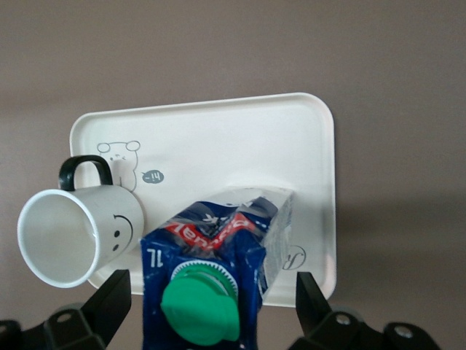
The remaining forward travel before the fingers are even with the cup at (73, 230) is 17.4 centimeters.
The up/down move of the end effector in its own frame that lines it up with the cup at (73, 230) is 2.5 centimeters down.
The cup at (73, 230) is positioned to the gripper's left.
